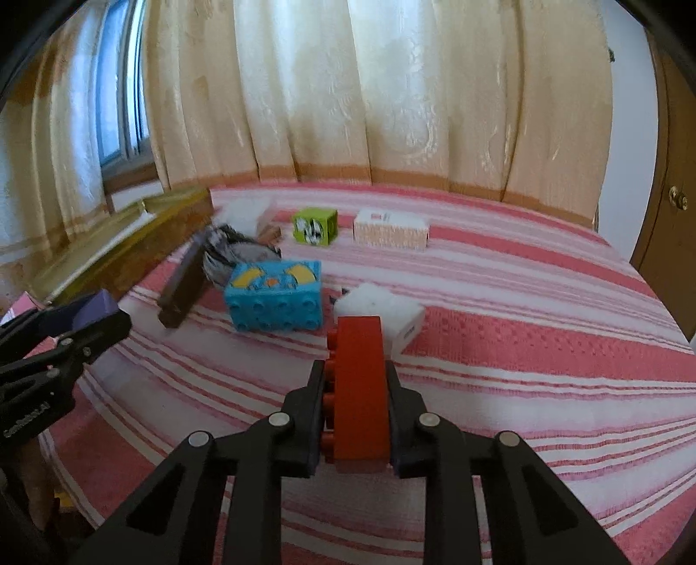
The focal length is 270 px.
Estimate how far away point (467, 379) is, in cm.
14.3
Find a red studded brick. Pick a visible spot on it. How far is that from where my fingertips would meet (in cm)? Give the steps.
Where the fingertips would meet: at (353, 373), depth ≈ 12.9 cm
Red studded brick: at (359, 391), depth ≈ 9.0 cm
Forward = object depth − fingertip depth = 9.0 − 12.9 = -3.9 cm
Right of the fingertips ≈ 0.2 cm
Down from the fingertips ≈ -0.4 cm
Distance = √(forward² + right² + down²) = √((-3.9)² + 0.2² + (-0.4)²) = 3.9 cm
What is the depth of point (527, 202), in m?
0.42
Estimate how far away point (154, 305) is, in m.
0.20
